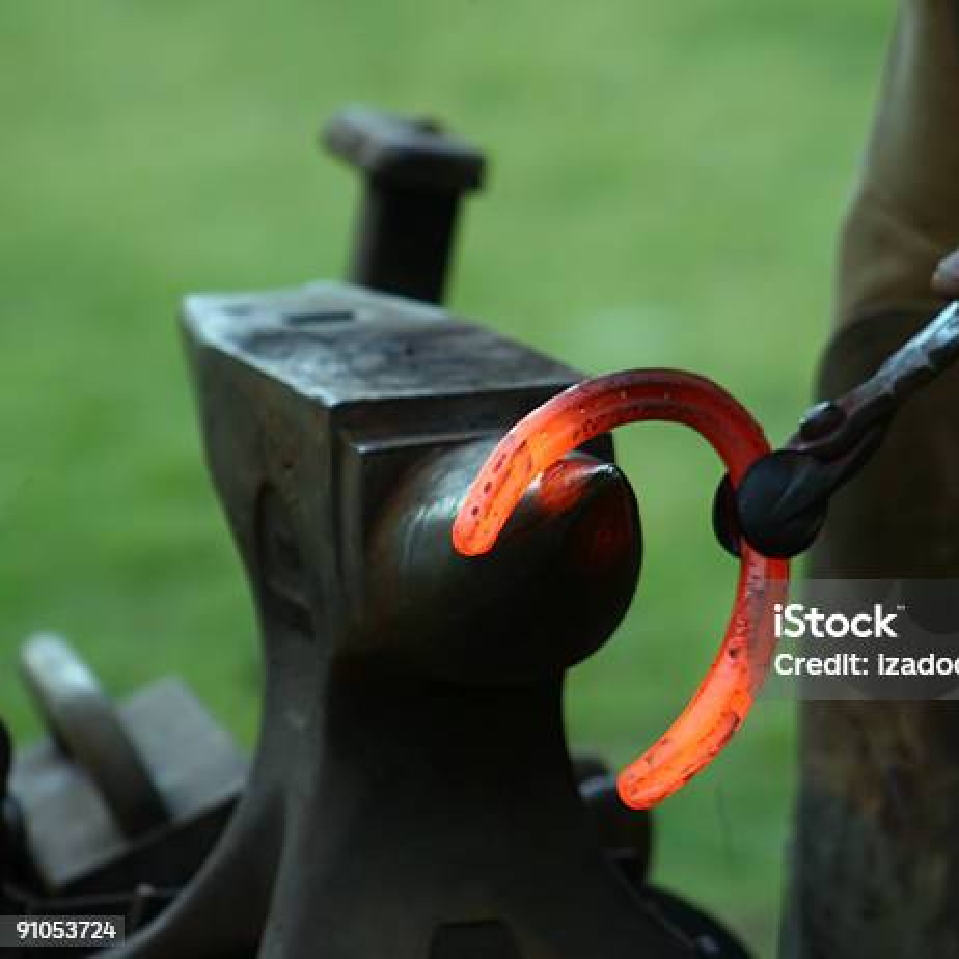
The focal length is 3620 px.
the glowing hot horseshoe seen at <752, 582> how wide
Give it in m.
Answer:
0.128 m, roughly.
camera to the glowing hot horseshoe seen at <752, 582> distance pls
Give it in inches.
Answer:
I'd say 49.0 in.
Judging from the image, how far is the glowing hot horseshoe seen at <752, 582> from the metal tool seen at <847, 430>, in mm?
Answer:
About 62 mm apart.
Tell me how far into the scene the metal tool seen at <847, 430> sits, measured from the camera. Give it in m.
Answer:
That's 1.246 m.
